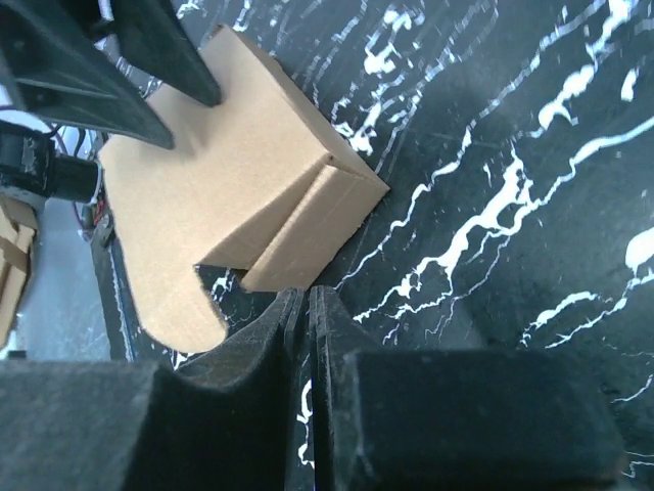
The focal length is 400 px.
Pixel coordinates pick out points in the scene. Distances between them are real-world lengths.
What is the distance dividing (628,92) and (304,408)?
0.24 metres

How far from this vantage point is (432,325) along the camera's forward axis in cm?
20.7

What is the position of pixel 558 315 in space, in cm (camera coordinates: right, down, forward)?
(9.7, 2.8, 16.8)

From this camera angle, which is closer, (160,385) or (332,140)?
(160,385)

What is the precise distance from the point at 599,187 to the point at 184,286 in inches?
7.71

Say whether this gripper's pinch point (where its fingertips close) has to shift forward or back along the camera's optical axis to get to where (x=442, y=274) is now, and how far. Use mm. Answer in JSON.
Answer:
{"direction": "forward", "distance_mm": 57}

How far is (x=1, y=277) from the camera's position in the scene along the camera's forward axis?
820 millimetres

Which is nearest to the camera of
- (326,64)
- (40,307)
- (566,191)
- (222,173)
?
(566,191)

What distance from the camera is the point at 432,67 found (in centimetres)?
22.6

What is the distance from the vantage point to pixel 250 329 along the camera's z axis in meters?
0.10

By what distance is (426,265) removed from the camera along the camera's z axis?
213 millimetres

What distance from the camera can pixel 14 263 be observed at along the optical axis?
2.638ft

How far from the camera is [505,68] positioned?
19.7 centimetres

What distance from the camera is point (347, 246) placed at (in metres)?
0.25

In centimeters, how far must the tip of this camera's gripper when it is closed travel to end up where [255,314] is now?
16.6

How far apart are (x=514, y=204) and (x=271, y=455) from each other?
0.16 m

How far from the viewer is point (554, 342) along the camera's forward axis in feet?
0.55

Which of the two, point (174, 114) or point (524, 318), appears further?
point (174, 114)

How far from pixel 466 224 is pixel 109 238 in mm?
493

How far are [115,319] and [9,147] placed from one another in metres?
0.23

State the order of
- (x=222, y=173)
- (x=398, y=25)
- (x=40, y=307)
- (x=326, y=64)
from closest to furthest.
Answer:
1. (x=222, y=173)
2. (x=398, y=25)
3. (x=326, y=64)
4. (x=40, y=307)

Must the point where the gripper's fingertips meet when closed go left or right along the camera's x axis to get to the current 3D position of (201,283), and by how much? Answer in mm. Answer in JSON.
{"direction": "left", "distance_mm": 57}

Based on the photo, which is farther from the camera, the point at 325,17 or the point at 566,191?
the point at 325,17

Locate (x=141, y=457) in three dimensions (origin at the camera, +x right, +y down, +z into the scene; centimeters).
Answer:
(-1.5, 1.7, 3.2)

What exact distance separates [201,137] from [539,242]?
19.1 cm

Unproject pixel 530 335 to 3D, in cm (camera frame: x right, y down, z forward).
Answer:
(8.9, 3.7, 17.5)

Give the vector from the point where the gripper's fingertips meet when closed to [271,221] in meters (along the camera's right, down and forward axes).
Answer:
(-0.021, -0.031, 0.057)
